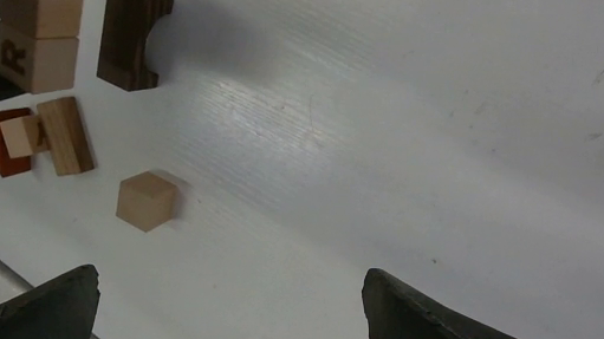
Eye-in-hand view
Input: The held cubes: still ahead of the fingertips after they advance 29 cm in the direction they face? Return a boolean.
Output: false
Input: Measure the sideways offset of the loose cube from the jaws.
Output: 6.4 cm left
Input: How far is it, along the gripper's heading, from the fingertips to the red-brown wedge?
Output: 21.0 cm
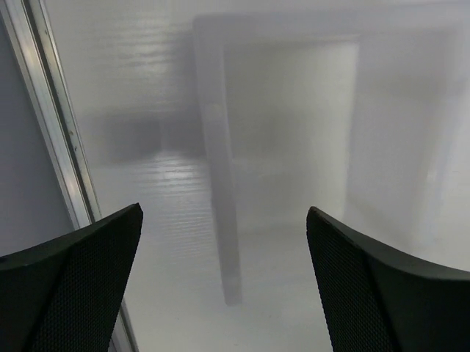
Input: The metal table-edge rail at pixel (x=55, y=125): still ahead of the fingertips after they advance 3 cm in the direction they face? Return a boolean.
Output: true
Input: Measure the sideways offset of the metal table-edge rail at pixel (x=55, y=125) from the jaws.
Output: 11.2 cm left
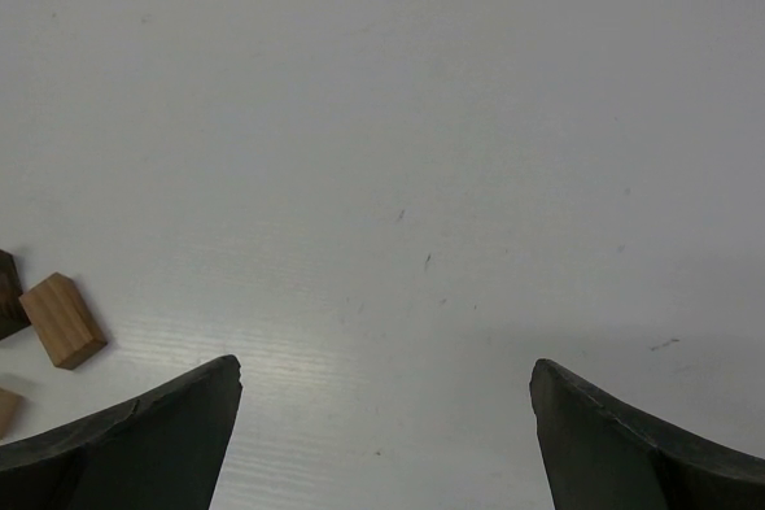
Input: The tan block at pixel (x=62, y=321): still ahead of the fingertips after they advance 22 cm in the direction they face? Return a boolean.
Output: false
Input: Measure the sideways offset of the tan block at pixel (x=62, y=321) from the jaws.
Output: 21.3 cm left
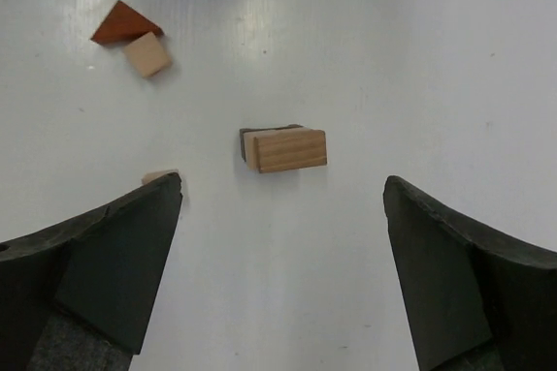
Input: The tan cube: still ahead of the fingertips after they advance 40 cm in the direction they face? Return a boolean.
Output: false
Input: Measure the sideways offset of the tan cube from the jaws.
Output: 12.2 cm left
